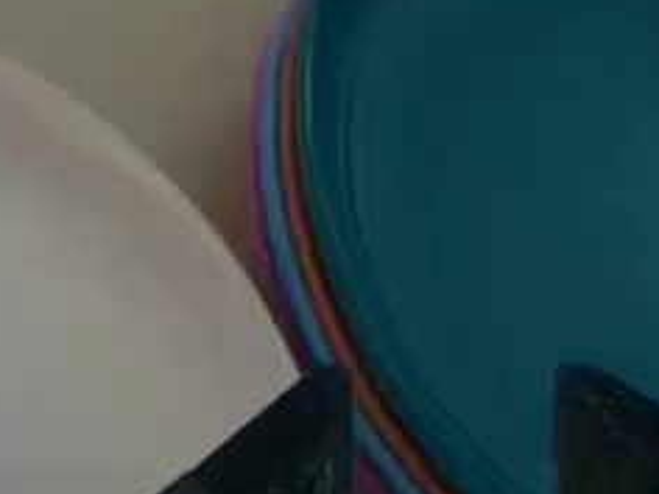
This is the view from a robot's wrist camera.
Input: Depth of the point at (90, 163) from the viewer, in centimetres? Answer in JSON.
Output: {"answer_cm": 15.9}
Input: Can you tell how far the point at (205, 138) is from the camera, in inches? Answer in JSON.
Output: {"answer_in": 7.8}
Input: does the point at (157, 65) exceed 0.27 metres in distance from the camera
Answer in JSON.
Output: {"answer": false}
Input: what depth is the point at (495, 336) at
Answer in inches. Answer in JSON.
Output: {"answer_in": 7.2}
